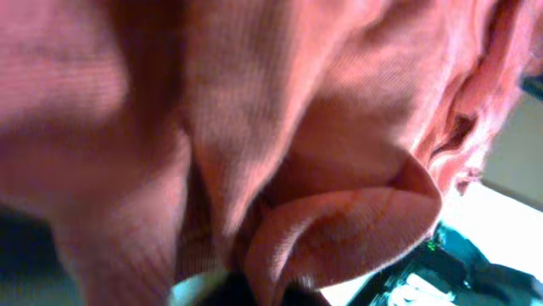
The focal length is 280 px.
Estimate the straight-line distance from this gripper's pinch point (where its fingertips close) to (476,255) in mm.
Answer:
516

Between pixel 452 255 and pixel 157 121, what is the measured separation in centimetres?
51.4

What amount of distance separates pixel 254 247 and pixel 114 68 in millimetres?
62

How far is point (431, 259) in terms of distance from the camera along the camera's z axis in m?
0.439

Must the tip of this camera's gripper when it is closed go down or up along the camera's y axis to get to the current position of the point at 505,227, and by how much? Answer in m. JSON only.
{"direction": "down", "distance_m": 0.174}

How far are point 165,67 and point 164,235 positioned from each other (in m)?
0.044

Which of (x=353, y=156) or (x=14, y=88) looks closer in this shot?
(x=14, y=88)

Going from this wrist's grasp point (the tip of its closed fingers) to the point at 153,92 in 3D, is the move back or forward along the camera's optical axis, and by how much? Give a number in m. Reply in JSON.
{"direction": "back", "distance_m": 0.024}

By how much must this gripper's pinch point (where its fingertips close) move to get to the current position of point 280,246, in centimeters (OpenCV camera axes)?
(0.3, -0.5, -1.2)

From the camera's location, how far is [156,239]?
0.236 ft

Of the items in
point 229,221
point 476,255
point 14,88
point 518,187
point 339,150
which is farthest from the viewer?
point 518,187

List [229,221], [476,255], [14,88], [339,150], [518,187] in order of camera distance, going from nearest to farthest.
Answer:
1. [14,88]
2. [229,221]
3. [339,150]
4. [476,255]
5. [518,187]

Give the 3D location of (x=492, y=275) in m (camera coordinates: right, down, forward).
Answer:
(0.324, 0.180, 0.402)

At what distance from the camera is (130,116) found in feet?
0.232

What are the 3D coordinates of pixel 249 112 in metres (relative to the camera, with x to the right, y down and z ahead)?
(-0.006, -0.011, 0.075)

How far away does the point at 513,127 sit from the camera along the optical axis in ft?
2.373

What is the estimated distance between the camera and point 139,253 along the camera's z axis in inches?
2.79

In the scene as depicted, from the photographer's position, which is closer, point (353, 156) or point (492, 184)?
point (353, 156)

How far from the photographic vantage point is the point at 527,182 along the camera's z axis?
2.385ft

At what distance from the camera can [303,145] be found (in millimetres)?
95

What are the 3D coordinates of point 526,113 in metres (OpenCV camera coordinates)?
(0.651, -0.102, 0.699)

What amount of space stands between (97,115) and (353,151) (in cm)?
8.4

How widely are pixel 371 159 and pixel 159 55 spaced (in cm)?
8.5

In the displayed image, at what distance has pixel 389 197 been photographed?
11.6 centimetres

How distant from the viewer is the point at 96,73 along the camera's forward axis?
0.213 ft

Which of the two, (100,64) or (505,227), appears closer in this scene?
(100,64)

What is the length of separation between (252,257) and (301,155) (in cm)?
3.7
